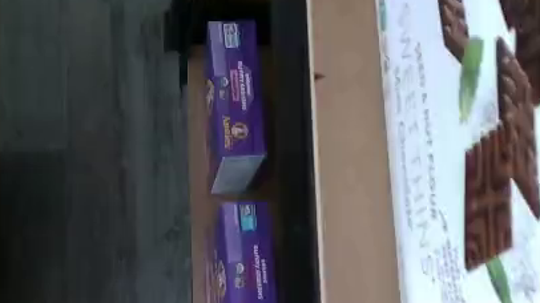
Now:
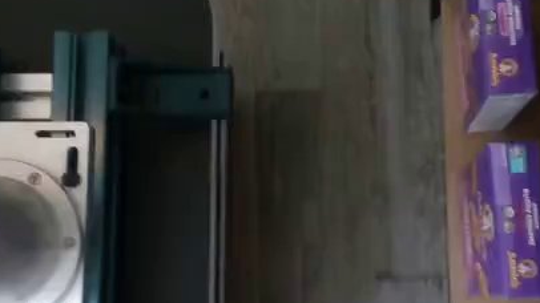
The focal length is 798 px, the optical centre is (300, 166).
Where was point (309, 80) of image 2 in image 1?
[54, 141]
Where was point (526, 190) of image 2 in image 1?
[255, 247]
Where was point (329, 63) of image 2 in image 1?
[75, 124]
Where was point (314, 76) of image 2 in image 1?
[60, 137]
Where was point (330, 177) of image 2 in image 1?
[75, 240]
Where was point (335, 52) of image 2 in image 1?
[83, 113]
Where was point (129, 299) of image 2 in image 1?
out of view
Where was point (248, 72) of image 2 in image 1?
out of view
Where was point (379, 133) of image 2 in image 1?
[127, 195]
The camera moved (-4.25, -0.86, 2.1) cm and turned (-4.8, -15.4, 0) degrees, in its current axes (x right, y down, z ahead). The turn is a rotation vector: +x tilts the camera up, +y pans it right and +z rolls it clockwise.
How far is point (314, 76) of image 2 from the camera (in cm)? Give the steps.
Match in image 1: (60, 137)
Lens distortion: small
Without the rotation = (60, 137) rotated by (4.8, 15.4, 0) degrees = (281, 72)
Shift in x = 281 - 314 = -33 px
Pixels from centre = 281 - 300 = -19 px
Depth = (focal length * move right - pixels from centre * move ahead) / shift = (798 * (-4.25) - (-19) * 2.1) / (-33) = (-3391.5 - (-39.9)) / (-33) = -3351.6 / (-33) = 101.6 cm
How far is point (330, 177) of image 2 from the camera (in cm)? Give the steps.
Match in image 1: (75, 240)
Lens distortion: small
Without the rotation = (75, 240) rotated by (4.8, 15.4, 0) degrees = (296, 171)
Shift in x = 296 - 330 = -34 px
Pixels from centre = 296 - 300 = -4 px
Depth = (focal length * move right - pixels from centre * move ahead) / shift = (798 * (-4.25) - (-4) * 2.1) / (-34) = (-3391.5 - (-8.4)) / (-34) = -3383.1 / (-34) = 99.5 cm
